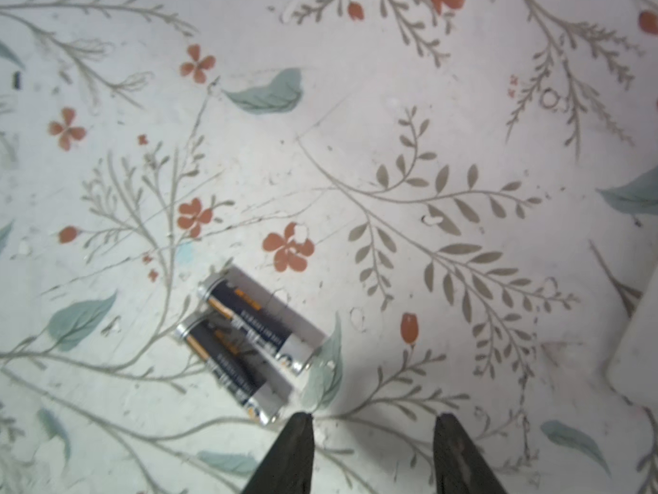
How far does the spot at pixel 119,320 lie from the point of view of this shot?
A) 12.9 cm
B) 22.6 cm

A

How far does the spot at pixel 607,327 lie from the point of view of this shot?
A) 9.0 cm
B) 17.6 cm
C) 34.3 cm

A

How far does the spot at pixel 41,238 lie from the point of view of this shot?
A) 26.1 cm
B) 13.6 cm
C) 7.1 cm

B

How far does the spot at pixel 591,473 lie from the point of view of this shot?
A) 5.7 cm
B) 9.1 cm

B

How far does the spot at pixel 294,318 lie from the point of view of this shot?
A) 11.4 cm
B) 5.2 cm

A

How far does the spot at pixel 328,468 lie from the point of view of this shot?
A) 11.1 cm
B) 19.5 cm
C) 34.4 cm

A

